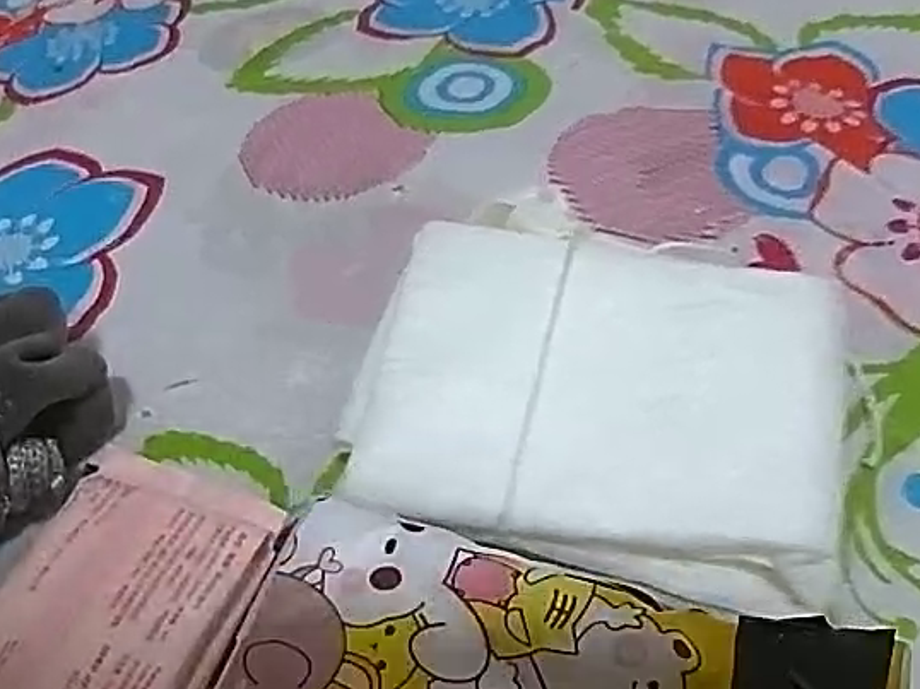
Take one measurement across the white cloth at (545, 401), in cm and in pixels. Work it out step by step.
Actual span ≈ 8.4 cm
Edges: (365, 368), (842, 456)
Apparent span = √((842 − 365)² + (456 − 368)²) = 485 px
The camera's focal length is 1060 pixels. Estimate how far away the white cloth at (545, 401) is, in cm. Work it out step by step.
Depth = focal length × actual span ÷ apparent span = 1060 × 8.4 ÷ 485 = 18.4 cm
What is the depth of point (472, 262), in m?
0.195
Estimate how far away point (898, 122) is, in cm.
28.3
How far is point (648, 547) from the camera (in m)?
0.169
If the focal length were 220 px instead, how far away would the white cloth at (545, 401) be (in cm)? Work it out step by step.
Depth = focal length × actual span ÷ apparent span = 220 × 8.4 ÷ 485 = 3.8 cm
